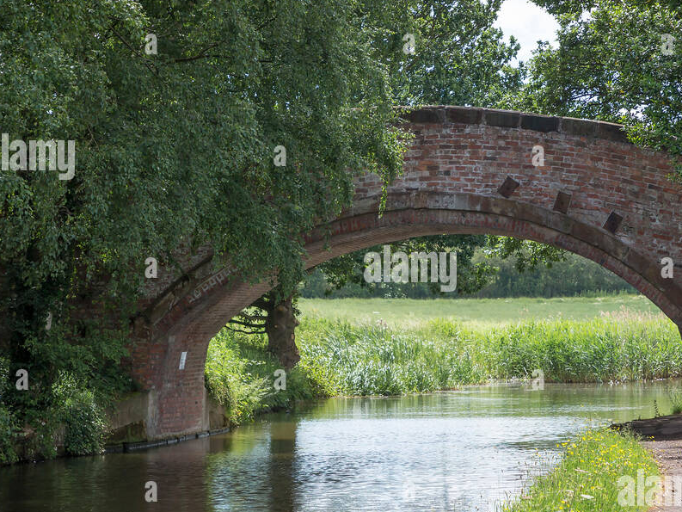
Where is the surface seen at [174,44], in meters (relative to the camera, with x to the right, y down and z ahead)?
(-1.90, -2.41, 12.78)

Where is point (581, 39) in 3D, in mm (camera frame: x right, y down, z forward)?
(5232, -4708, 23769)

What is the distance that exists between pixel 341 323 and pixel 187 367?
558 inches

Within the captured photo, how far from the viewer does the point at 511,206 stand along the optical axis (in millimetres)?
17655

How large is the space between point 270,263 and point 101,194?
112 inches

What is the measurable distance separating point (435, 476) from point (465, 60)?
2389cm

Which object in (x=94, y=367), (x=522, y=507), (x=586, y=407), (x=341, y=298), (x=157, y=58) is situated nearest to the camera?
(x=522, y=507)

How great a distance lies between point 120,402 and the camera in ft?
60.7

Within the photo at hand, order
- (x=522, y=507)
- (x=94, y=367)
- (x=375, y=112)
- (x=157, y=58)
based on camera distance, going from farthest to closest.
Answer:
(x=94, y=367), (x=375, y=112), (x=157, y=58), (x=522, y=507)

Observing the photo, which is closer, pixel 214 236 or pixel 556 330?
pixel 214 236

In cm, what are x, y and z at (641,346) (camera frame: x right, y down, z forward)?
(880, 264, 3160)

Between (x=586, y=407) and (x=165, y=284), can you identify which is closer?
(x=165, y=284)

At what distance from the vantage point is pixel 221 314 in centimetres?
1991

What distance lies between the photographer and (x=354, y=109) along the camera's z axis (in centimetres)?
1477

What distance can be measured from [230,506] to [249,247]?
334 cm

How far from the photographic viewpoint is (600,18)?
19239 mm

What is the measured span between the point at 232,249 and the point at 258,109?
1843 mm

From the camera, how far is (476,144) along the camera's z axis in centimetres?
1785

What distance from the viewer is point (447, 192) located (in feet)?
58.9

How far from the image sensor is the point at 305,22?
13.1m

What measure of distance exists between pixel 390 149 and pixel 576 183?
12.0ft

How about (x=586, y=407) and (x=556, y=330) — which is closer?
(x=586, y=407)

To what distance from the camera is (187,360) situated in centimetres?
2015
